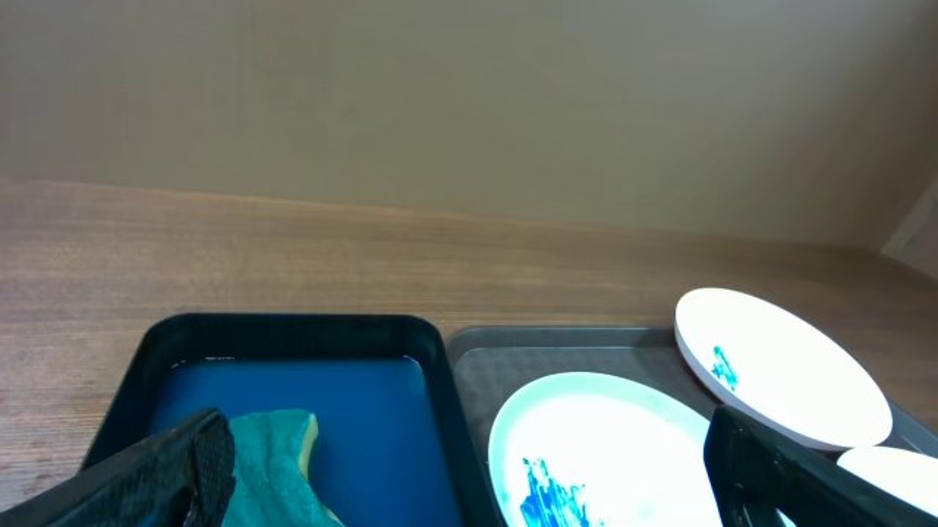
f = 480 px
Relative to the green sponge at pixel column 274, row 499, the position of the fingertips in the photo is higher.
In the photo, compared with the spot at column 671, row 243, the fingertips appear lower.
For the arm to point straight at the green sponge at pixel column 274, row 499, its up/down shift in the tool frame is 5.1 in down.
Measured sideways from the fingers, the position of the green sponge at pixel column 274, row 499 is 3.7 in left.
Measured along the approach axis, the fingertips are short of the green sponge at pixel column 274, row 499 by 3.3 in.
